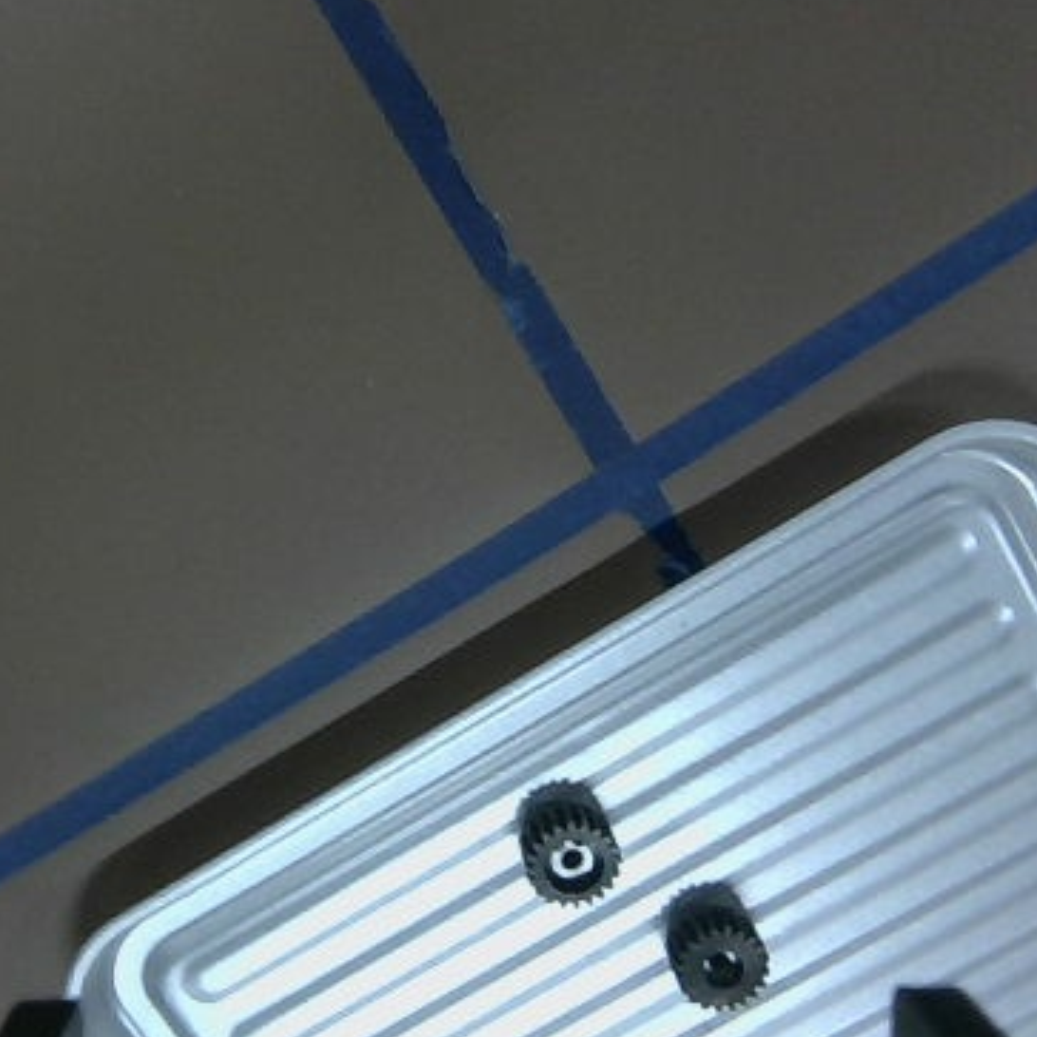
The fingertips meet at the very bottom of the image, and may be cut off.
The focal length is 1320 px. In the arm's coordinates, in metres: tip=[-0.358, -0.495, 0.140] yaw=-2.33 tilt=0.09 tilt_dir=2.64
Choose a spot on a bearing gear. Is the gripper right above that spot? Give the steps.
Bearing gear: pixel (568, 847)
Spot straight below the gripper: (423, 699)
Error right in the image: about 0.031 m
Error up in the image: about -0.031 m
Image right, in the arm's axes = (cos(yaw), sin(yaw)) = (cos(-2.33), sin(-2.33)) = (-0.688, -0.725)
Image up, in the arm's axes = (-sin(yaw), cos(yaw)) = (0.725, -0.688)
Move = error right * image right + error up * image up = 0.031 * (-0.688, -0.725) + (-0.031) * (0.725, -0.688) = (-0.044, -0.001) m
Target = tip + move = (-0.358, -0.495) + (-0.044, -0.001) = (-0.402, -0.496) m
Distance to move = sqrt((-0.044)^2 + (-0.001)^2) = 0.044 m
Lined up (within 0.02 m)? 0.044 >= 0.02, so no
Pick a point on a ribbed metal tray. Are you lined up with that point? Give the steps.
Ribbed metal tray: pixel (918, 719)
Spot straight below the gripper: (423, 699)
Error right in the image: about 0.111 m
Error up in the image: about -0.006 m
Image right, in the arm's axes = (cos(yaw), sin(yaw)) = (cos(-2.33), sin(-2.33)) = (-0.688, -0.725)
Image up, in the arm's axes = (-sin(yaw), cos(yaw)) = (0.725, -0.688)
Move = error right * image right + error up * image up = 0.111 * (-0.688, -0.725) + (-0.006) * (0.725, -0.688) = (-0.081, -0.076) m
Target = tip + move = (-0.358, -0.495) + (-0.081, -0.076) = (-0.439, -0.571) m
Distance to move = sqrt((-0.081)^2 + (-0.076)^2) = 0.111 m
Lined up (within 0.02 m)? 0.111 >= 0.02, so no
